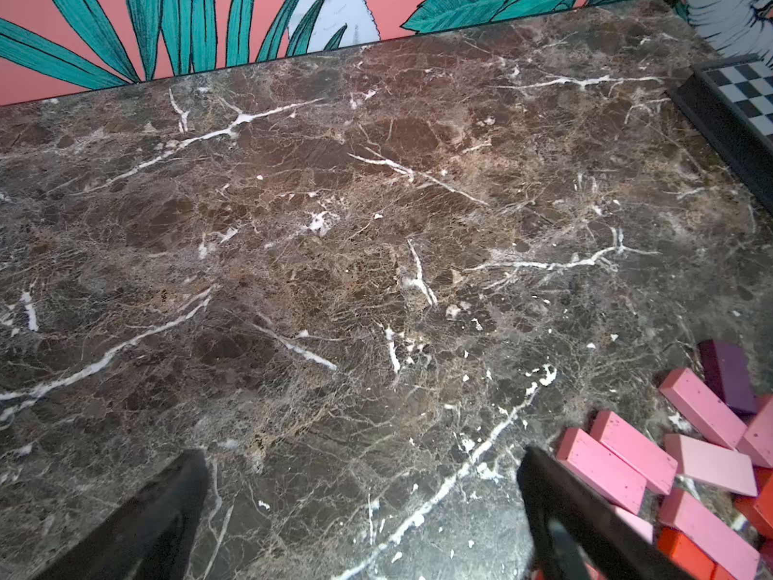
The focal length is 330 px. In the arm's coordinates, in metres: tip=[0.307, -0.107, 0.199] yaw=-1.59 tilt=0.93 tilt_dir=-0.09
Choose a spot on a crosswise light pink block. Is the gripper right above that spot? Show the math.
Crosswise light pink block: at (712, 464)
Going straight down, the gripper lands at: (340, 455)
Offset right in the picture ≈ 0.307 m
Offset up in the picture ≈ -0.007 m
Picture right, in the arm's axes = (cos(yaw), sin(yaw)) = (cos(-1.59), sin(-1.59)) = (-0.019, -1.000)
Picture up, in the arm's axes = (-sin(yaw), cos(yaw)) = (1.000, -0.019)
Move = offset right × picture right + offset up × picture up = 0.307 × (-0.019, -1.000) + (-0.007) × (1.000, -0.019) = (-0.013, -0.307) m
Target = tip + move = (0.307, -0.107) + (-0.013, -0.307) = (0.294, -0.414) m
Length of the move = √((-0.013)² + (-0.307)²) = 0.307 m
Lined up (within 0.02 m)? 0.307 ≥ 0.02, so no
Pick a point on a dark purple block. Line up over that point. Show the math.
Dark purple block: at (724, 361)
Going straight down, the gripper lands at: (340, 455)
Offset right in the picture ≈ 0.360 m
Offset up in the picture ≈ 0.073 m
Picture right, in the arm's axes = (cos(yaw), sin(yaw)) = (cos(-1.59), sin(-1.59)) = (-0.019, -1.000)
Picture up, in the arm's axes = (-sin(yaw), cos(yaw)) = (1.000, -0.019)
Move = offset right × picture right + offset up × picture up = 0.360 × (-0.019, -1.000) + 0.073 × (1.000, -0.019) = (0.066, -0.361) m
Target = tip + move = (0.307, -0.107) + (0.066, -0.361) = (0.373, -0.468) m
Length of the move = √(0.066² + (-0.361)²) = 0.367 m
Lined up to begin with (within 0.02 m)? 0.367 ≥ 0.02, so no
